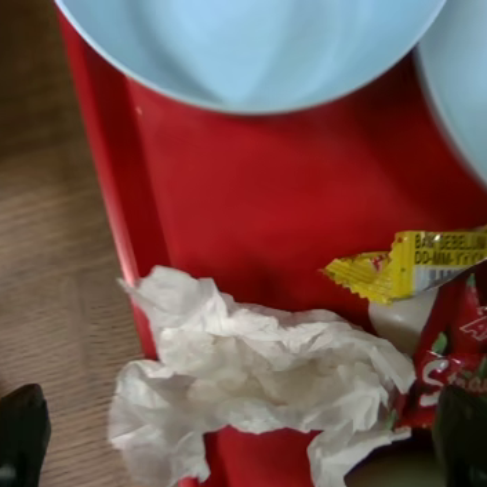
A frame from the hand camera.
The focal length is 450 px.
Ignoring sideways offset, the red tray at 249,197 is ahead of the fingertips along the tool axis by 0.088 m.
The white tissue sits 0.040 m from the gripper's fingertips.
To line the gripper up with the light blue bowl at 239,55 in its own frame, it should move 0.002 m left and 0.064 m up.
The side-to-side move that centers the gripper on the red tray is 0.002 m right.
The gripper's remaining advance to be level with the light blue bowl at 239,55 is 0.107 m.
